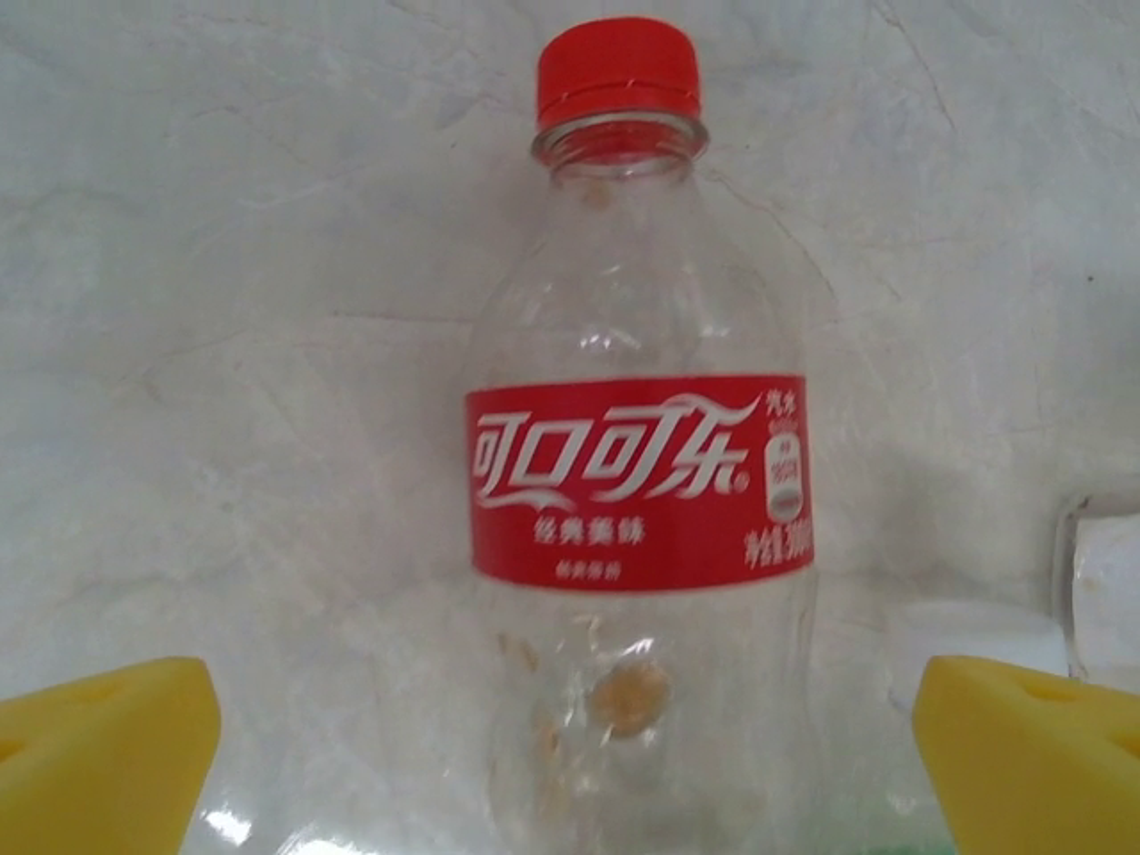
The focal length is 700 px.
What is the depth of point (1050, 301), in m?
0.18
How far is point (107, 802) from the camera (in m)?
0.07
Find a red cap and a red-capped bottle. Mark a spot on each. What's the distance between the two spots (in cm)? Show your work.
Red cap: at (611, 63), depth ≈ 11.6 cm
Red-capped bottle: at (638, 405), depth ≈ 10.0 cm
Offset across the image ≈ 5.8 cm
Depth offset = 11.6 - 10.0 = 1.6 cm
Total distance = sqrt(offset across the image^2 + depth offset^2) = sqrt(5.8^2 + 1.6^2) = 6.0 cm
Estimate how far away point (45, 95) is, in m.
0.14
